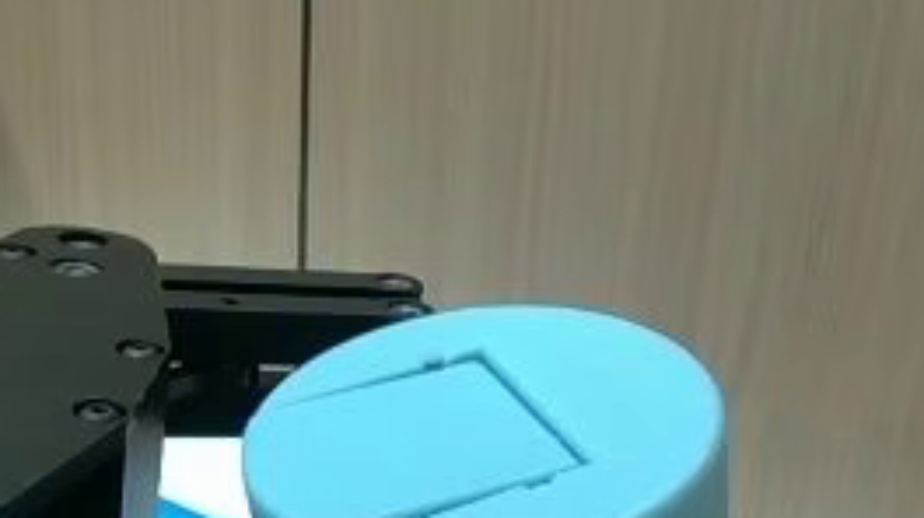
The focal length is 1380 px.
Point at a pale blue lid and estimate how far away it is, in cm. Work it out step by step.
Location: (488, 488)
Edge pixels: (250, 500), (726, 493)
Size in pixels = √((726 - 250)² + (500 - 493)²) = 476 px
Real size ≈ 4.2 cm
Depth = focal length · real size / size in pixels = 1380 · 4.2 / 476 = 12.2 cm
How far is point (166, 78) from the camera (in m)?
0.705
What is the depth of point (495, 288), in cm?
63.1
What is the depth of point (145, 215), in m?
0.748
